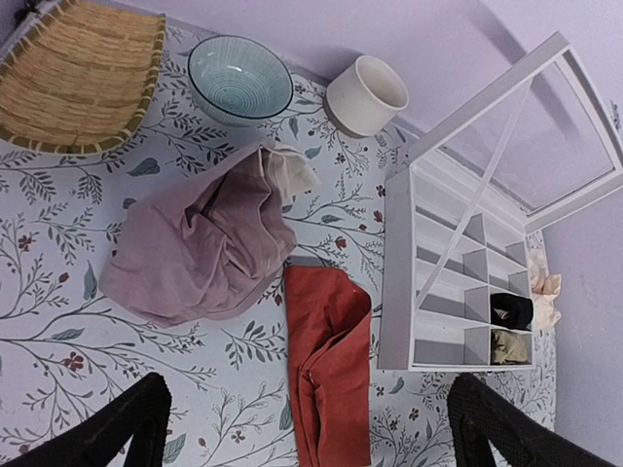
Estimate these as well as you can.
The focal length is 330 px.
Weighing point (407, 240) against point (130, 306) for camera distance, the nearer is point (130, 306).
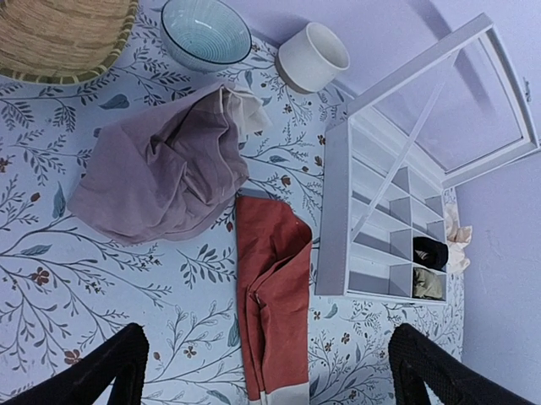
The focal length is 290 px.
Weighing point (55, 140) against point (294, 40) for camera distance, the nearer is point (55, 140).
